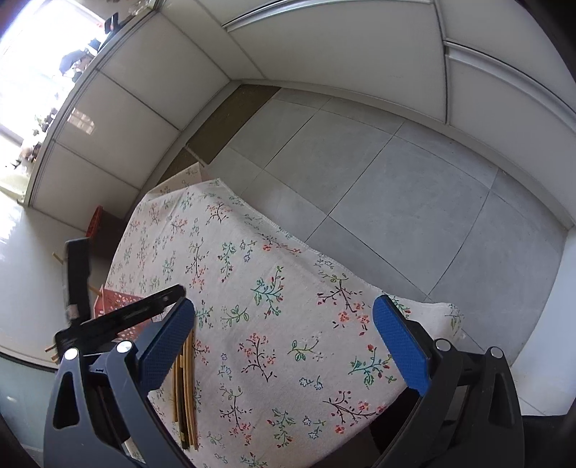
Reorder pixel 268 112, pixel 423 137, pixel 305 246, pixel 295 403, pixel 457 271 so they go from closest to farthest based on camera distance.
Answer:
1. pixel 295 403
2. pixel 305 246
3. pixel 457 271
4. pixel 423 137
5. pixel 268 112

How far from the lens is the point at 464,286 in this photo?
32.6 cm

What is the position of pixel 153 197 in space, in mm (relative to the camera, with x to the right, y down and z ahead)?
(-322, -99, 472)

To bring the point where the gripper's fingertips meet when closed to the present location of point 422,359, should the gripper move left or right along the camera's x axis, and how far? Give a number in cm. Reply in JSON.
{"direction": "right", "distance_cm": 4.8}

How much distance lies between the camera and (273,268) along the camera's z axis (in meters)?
0.24

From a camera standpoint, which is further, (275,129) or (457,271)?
(275,129)

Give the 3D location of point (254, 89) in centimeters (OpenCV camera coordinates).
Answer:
(-15.4, -76.9, 96.0)

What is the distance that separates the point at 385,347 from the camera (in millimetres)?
160

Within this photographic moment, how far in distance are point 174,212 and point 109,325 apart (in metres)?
0.30

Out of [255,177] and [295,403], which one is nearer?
[295,403]

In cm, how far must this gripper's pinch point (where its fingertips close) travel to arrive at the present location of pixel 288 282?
10.0

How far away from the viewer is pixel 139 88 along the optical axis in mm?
725

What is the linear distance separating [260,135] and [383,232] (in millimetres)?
590

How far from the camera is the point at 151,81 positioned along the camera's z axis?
29.10 inches

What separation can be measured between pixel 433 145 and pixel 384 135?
5.60 inches

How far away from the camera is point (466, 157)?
1.257 ft

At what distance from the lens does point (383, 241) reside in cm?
44.8

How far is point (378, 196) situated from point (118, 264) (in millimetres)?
690

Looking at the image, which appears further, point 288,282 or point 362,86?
point 362,86

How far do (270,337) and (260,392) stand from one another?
0.224 feet

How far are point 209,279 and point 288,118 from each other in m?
0.68

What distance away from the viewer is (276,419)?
0.18 metres

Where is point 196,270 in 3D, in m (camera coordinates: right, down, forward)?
(-0.130, 0.049, 0.309)

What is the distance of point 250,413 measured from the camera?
0.638 feet

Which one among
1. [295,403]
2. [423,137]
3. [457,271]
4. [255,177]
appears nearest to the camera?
[295,403]

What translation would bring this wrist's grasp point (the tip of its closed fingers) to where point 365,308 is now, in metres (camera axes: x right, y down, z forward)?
(0.077, 0.032, 0.067)

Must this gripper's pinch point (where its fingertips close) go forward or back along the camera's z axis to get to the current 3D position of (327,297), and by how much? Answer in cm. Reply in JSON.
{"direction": "forward", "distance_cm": 7.8}
